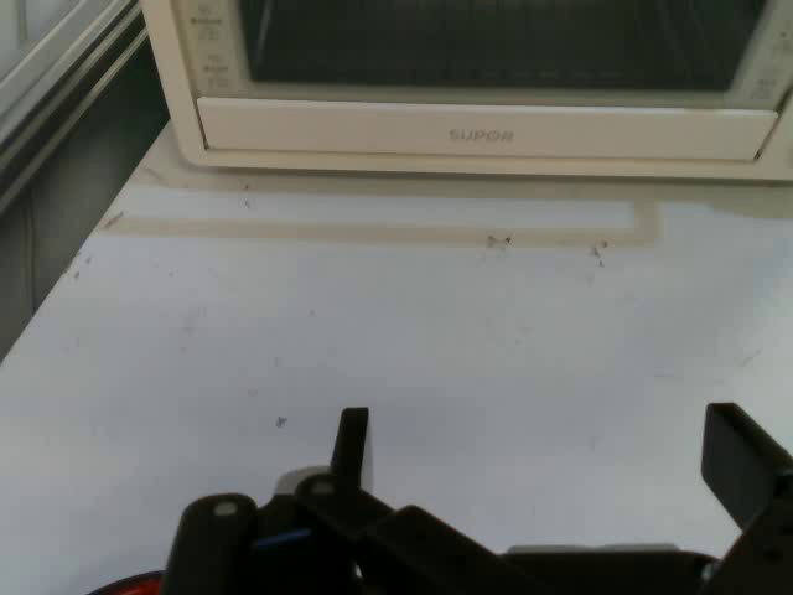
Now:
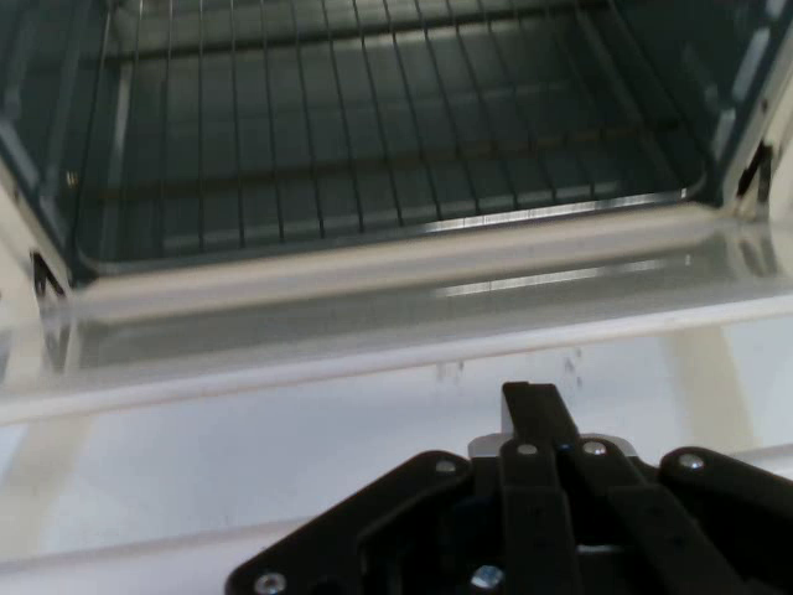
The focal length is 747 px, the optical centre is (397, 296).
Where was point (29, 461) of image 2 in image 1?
[165, 243]
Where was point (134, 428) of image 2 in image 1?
[246, 234]
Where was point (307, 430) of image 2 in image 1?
[378, 256]
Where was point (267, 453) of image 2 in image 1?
[344, 265]
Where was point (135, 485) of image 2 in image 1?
[243, 270]
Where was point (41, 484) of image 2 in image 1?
[173, 258]
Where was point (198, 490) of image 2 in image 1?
[290, 280]
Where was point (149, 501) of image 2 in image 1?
[252, 281]
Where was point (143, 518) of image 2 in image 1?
[247, 291]
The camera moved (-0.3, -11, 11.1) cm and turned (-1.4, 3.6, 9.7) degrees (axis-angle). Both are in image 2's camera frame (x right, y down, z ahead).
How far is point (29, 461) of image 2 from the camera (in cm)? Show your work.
Match in image 1: (165, 243)
Lens distortion: small
Corrected for the turn = (165, 243) rotated by (1.4, -3.6, -9.7) degrees = (105, 268)
Disparity in y = 268 − 461 = -193 px
Pixels from centre = 268 − 296 = -28 px
Depth = (focal length × move down − pixels from centre × move ahead) ÷ disparity = (747 × (-11) − (-28) × 11.1) ÷ (-193) = (-8217 − (-310.8)) ÷ (-193) = -7906.2 ÷ (-193) = 41.0 cm
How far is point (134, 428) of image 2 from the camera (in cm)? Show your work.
Match in image 1: (246, 234)
Lens distortion: small
Corrected for the turn = (246, 234) rotated by (1.4, -3.6, -9.7) degrees = (186, 245)
Disparity in y = 245 − 428 = -183 px
Pixels from centre = 245 − 296 = -51 px
Depth = (focal length × move down − pixels from centre × move ahead) ÷ disparity = (747 × (-11) − (-51) × 11.1) ÷ (-183) = (-8217 − (-566.1)) ÷ (-183) = -7650.9 ÷ (-183) = 41.8 cm
